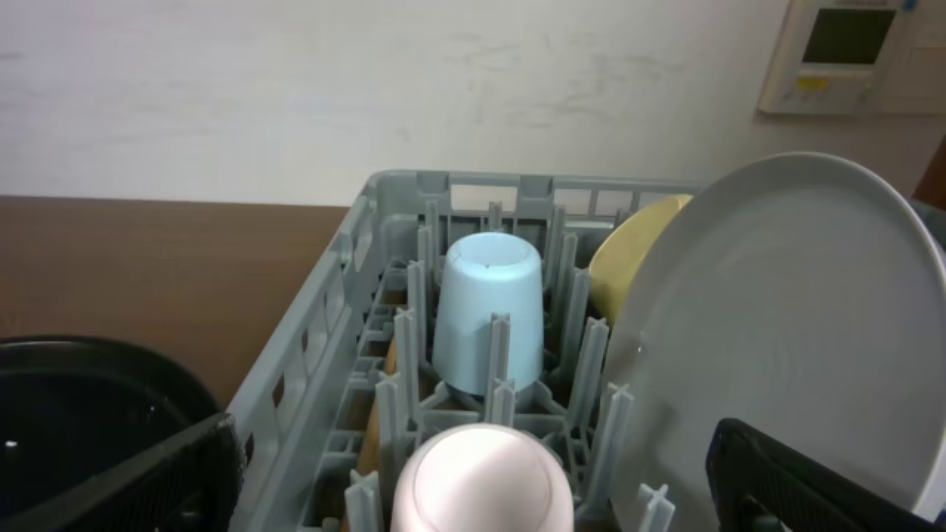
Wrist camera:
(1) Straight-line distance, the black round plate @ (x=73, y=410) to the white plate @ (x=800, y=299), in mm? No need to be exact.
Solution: 418
